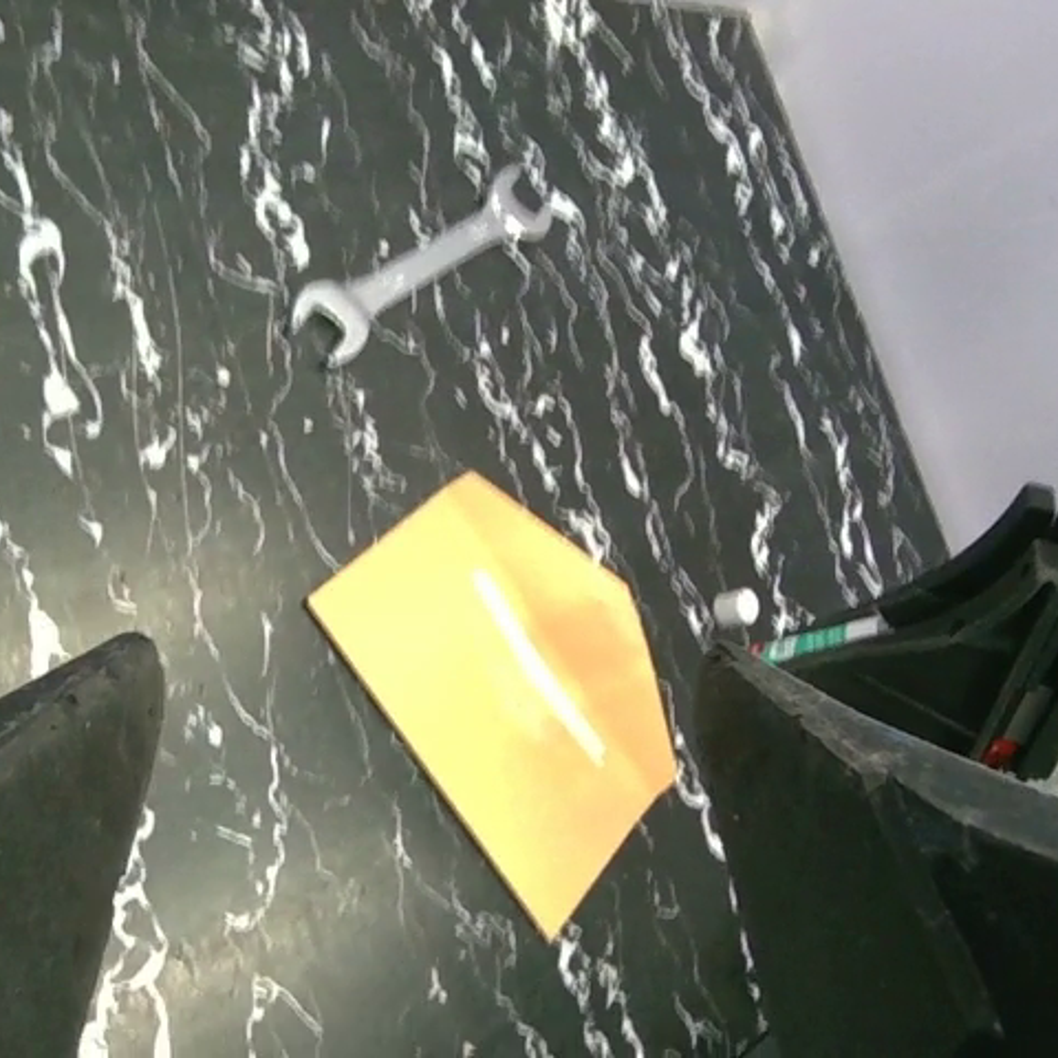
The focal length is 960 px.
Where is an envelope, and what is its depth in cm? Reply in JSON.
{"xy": [479, 618], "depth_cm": 51.6}
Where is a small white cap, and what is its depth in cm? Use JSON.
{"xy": [739, 607], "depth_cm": 61.6}
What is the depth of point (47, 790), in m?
0.10
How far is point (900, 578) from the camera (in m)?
0.76
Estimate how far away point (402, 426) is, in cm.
52.2
